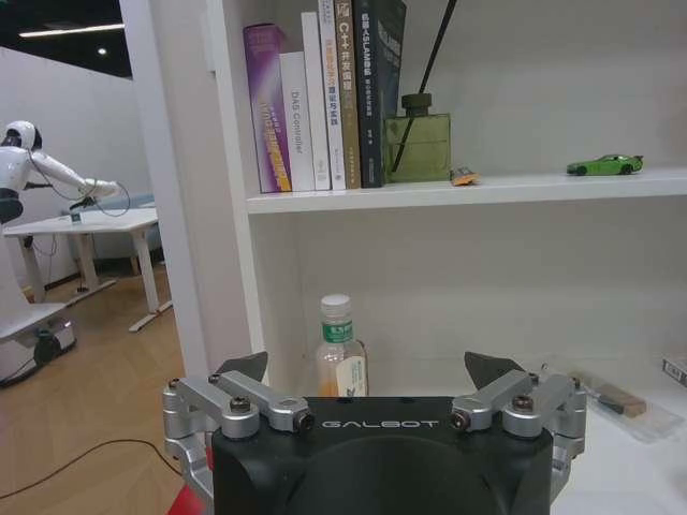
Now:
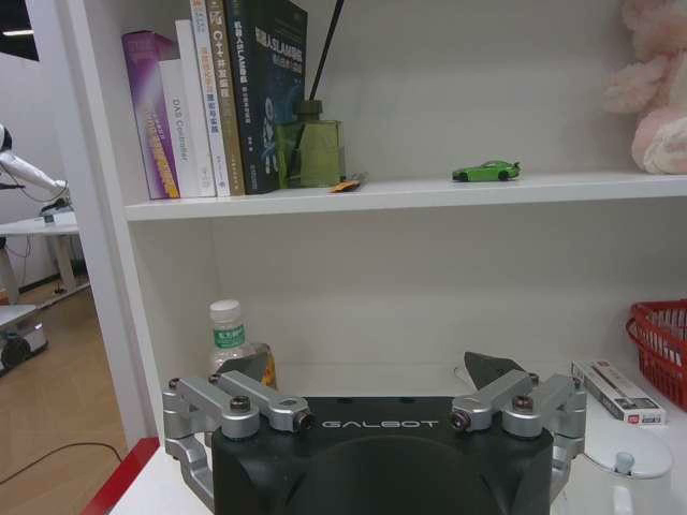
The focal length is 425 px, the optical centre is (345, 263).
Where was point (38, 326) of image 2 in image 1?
[67, 324]
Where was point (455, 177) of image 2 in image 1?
[571, 171]
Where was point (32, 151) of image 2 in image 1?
[59, 149]
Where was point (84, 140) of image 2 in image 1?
[170, 134]
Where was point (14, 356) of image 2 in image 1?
[46, 354]
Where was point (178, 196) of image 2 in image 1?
[290, 190]
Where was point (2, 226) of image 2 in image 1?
[30, 225]
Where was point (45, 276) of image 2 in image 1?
[67, 274]
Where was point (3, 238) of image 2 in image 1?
[30, 237]
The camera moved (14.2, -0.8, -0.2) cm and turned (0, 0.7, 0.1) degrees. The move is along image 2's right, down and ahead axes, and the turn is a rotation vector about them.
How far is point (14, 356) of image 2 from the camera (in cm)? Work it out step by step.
Same point in image 1: (46, 354)
Lens distortion: small
Corrected for the turn = (46, 354) rotated by (0, -0.7, -0.1) degrees = (38, 355)
Shift in x = 38 - 14 = 24 px
Pixels from centre = 38 - 345 = -307 px
Depth = (focal length * move right - pixels from centre * move ahead) / shift = (425 * 14.2 - (-307) * (-0.2)) / 24 = (6035 - 61.4) / 24 = 5973.6 / 24 = 248.9 cm
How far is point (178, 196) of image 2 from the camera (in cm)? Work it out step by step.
Same point in image 1: (290, 190)
Lens distortion: small
Corrected for the turn = (290, 190) rotated by (0, -0.7, -0.1) degrees = (285, 190)
Shift in x = 285 - 178 = 107 px
Pixels from centre = 285 - 345 = -60 px
Depth = (focal length * move right - pixels from centre * move ahead) / shift = (425 * 14.2 - (-60) * (-0.2)) / 107 = (6035 - 12) / 107 = 6023 / 107 = 56.3 cm
